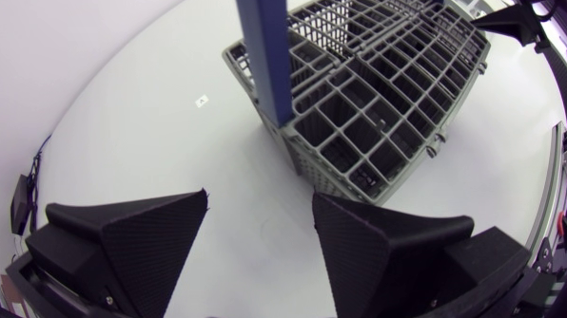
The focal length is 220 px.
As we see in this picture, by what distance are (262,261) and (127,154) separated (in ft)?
0.852

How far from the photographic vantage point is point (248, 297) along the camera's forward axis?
0.635 ft

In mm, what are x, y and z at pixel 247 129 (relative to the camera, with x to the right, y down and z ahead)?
(-43, -35, 255)

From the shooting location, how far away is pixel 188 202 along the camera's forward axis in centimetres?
8.6

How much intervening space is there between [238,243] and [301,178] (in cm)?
9.6

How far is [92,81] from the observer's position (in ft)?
1.239

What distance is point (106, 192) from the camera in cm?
26.1

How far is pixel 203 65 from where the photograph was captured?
0.304 metres

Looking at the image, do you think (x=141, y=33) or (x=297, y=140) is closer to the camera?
(x=297, y=140)

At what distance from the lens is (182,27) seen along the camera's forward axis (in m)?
0.360

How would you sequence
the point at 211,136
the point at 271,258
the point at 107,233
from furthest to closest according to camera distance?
the point at 211,136 → the point at 271,258 → the point at 107,233

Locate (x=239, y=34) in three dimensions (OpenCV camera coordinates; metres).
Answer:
(-0.074, -0.211, 0.316)

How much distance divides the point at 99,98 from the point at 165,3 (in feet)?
0.988

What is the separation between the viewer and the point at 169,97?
0.295 meters

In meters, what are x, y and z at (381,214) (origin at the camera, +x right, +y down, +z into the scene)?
(0.030, 0.018, 0.061)

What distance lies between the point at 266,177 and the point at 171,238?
166 millimetres

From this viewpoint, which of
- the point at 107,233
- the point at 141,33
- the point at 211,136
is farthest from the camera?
the point at 141,33

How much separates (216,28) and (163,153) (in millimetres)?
253

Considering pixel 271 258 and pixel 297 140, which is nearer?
pixel 297 140

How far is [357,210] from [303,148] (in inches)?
2.10

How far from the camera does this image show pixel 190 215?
0.089 meters

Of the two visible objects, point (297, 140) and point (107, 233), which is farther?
point (297, 140)

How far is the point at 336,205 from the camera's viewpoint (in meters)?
0.078
